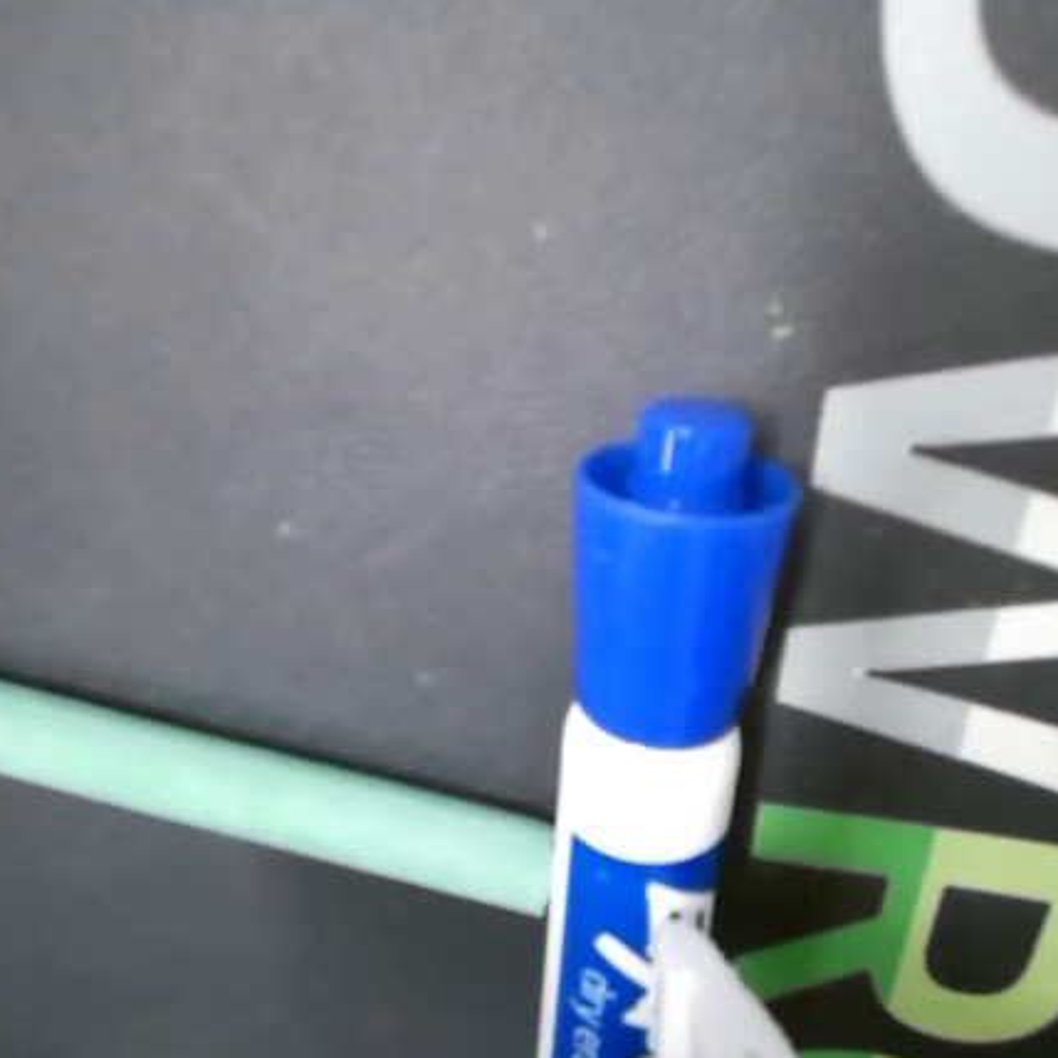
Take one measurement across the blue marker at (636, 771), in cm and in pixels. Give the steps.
True size ≈ 1.6 cm
Endpoints: (561, 766), (736, 778)
Size in the image = √((736 − 561)² + (778 − 766)²) = 175 px
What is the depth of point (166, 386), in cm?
8.3
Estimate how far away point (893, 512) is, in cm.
7.9
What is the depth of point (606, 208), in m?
0.071
